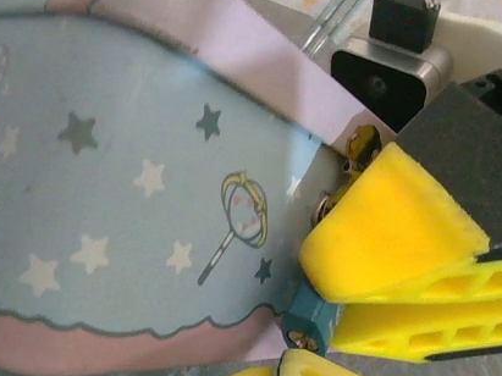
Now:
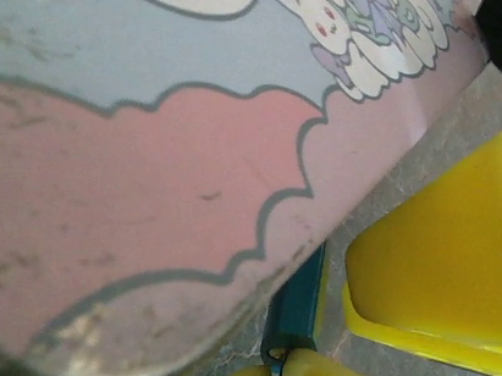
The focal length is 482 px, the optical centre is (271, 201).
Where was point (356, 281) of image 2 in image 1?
moved
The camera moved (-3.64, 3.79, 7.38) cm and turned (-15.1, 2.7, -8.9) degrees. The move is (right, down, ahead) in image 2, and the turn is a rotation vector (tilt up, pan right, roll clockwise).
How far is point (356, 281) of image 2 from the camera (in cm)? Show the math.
Match in image 1: it moved, so can't triangulate
Estimated depth ≈ 8.9 cm
